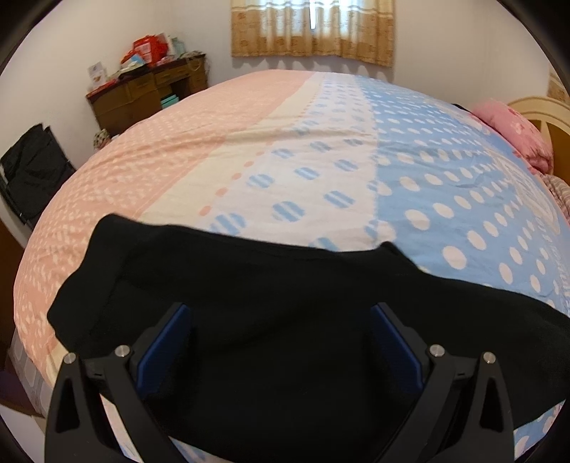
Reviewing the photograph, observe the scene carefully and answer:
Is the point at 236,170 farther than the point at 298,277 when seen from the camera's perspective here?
Yes

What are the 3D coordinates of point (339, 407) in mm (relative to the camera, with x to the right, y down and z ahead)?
(34, 90, 92)

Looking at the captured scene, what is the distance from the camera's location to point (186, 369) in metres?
0.102

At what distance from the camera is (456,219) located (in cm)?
19.5

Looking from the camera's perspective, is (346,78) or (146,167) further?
(346,78)

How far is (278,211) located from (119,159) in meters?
0.302

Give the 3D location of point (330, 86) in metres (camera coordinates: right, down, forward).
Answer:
(0.188, -0.564, 0.620)

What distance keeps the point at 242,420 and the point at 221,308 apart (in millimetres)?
69

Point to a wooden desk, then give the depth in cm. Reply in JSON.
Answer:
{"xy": [146, 93], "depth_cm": 114.5}

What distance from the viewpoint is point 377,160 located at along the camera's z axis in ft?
0.869

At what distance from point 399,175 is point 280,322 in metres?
0.241

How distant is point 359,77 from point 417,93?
0.350 meters

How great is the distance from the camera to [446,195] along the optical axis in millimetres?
223

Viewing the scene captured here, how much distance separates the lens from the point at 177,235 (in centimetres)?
14.6

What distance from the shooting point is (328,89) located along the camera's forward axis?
1.903 ft

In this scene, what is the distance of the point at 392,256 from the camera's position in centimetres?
14.6

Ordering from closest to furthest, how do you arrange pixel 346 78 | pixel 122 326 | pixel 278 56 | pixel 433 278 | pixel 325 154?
pixel 122 326 → pixel 433 278 → pixel 325 154 → pixel 346 78 → pixel 278 56

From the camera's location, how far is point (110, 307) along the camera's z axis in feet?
0.369
